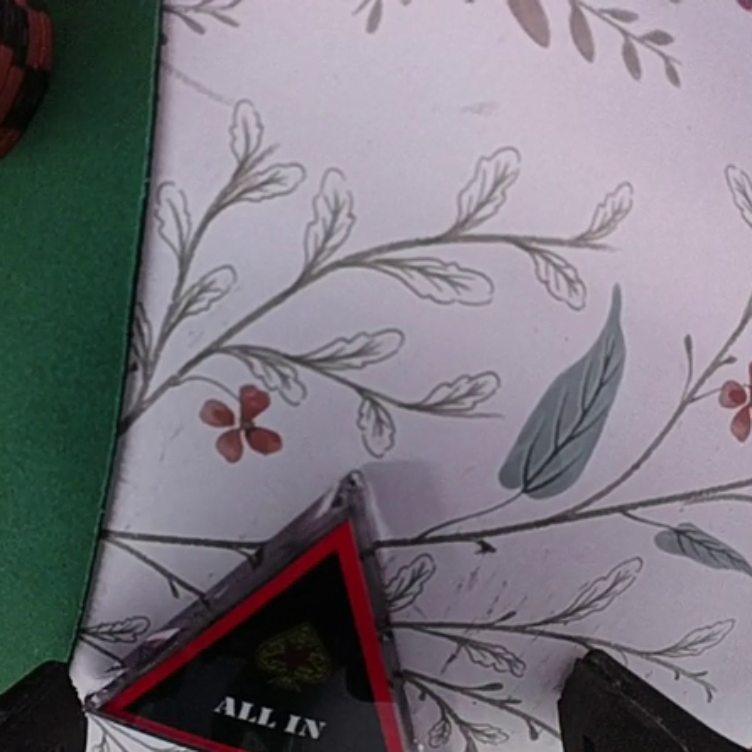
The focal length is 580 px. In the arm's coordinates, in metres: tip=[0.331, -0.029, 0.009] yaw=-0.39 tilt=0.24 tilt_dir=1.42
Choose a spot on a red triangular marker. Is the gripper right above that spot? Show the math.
Red triangular marker: pixel (269, 676)
Spot straight below the gripper: (322, 697)
Error right in the image ~ -0.008 m
Error up in the image ~ 0.010 m
Image right, in the arm's axes = (cos(yaw), sin(yaw)) = (cos(-0.39), sin(-0.39)) = (0.925, -0.380)
Image up, in the arm's axes = (-sin(yaw), cos(yaw)) = (0.380, 0.925)
Move = error right * image right + error up * image up = -0.008 * (0.925, -0.380) + 0.010 * (0.380, 0.925) = (-0.004, 0.012) m
New position = tip + move = (0.331, -0.029) + (-0.004, 0.012) = (0.327, -0.017) m
Distance to move = sqrt((-0.004)**2 + 0.012**2) = 0.013 m
Lined up (within 0.02 m)? 0.013 < 0.02, so yes
